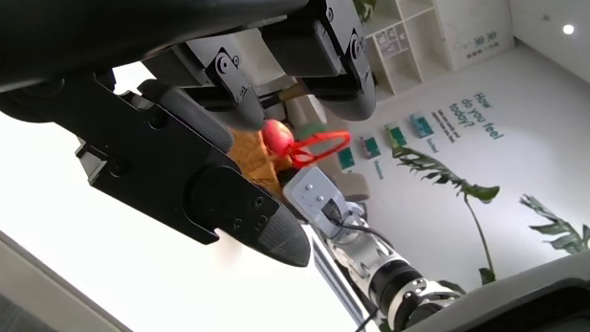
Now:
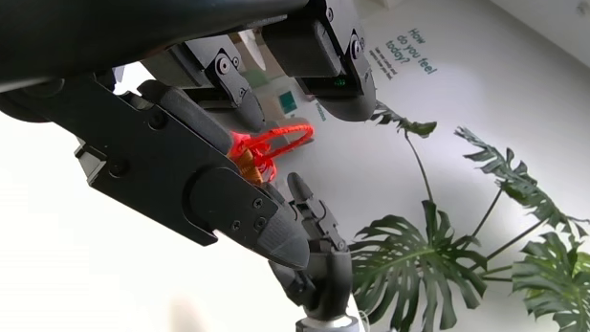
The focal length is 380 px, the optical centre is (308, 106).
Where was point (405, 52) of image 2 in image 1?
[470, 115]
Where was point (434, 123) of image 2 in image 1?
[497, 188]
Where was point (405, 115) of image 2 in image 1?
[465, 176]
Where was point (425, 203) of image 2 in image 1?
[482, 271]
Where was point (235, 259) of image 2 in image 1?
[276, 278]
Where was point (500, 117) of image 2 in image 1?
[576, 191]
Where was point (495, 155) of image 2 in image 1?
[568, 230]
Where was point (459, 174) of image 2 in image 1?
[525, 247]
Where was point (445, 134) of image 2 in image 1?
[511, 204]
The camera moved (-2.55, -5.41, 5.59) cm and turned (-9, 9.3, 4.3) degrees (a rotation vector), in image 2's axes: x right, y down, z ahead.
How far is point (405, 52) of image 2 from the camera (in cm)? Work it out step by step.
Same point in image 1: (470, 115)
Lens distortion: small
Without the rotation = (470, 115) rotated by (9, -9.3, -4.3) degrees = (401, 47)
Shift in y = 47 - 52 = -5 px, too small to triangulate
Estimated depth: about 359.7 cm
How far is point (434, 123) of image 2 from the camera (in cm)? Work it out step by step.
Same point in image 1: (497, 188)
Lens distortion: small
Without the rotation = (497, 188) rotated by (9, -9.3, -4.3) degrees = (426, 113)
Shift in y = 113 - 123 = -10 px
Pixels from centre = 113 - 106 = 7 px
Depth = (focal length * move down - pixels from centre * move ahead) / shift = (380 * (-5.41) - 7 * 5.59) / (-10) = (-2055.8 - 39.13) / (-10) = -2094.93 / (-10) = 209.5 cm
